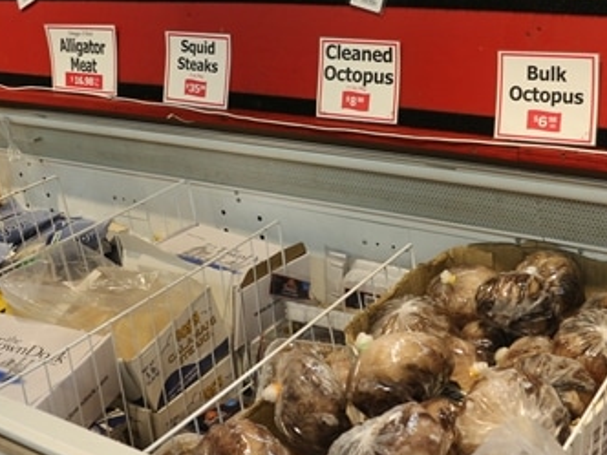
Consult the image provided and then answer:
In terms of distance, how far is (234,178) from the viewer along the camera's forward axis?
214cm

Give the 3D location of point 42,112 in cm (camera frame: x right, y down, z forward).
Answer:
(-68, -30, 246)

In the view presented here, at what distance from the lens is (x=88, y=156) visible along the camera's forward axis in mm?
2440

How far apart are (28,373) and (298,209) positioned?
2.36 feet

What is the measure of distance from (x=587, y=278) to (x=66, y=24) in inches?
55.2

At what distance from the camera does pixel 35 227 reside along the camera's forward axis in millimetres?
2230

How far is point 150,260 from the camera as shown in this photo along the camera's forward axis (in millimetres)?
2044

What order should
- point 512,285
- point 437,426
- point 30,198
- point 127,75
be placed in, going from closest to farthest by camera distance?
point 437,426 → point 512,285 → point 127,75 → point 30,198

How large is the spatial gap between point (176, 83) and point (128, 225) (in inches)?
17.9

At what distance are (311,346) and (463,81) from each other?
0.56 m

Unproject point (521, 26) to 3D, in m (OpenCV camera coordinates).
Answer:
(0.37, -0.34, 1.54)

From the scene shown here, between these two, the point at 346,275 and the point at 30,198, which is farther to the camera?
the point at 30,198

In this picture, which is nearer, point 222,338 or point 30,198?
point 222,338

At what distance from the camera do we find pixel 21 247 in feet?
7.14

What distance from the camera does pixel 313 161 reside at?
1.93 meters

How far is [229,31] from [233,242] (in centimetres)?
46

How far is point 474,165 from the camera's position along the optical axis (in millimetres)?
1702

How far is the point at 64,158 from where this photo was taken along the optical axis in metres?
2.50

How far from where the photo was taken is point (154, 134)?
86.8 inches

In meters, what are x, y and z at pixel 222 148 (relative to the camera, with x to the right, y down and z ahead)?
(-0.18, -0.18, 2.09)

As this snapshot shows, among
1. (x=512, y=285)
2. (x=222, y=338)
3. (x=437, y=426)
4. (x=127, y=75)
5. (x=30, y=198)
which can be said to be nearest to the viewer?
(x=437, y=426)

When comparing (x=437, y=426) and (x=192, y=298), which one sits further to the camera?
(x=192, y=298)

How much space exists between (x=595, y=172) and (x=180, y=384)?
0.86 meters
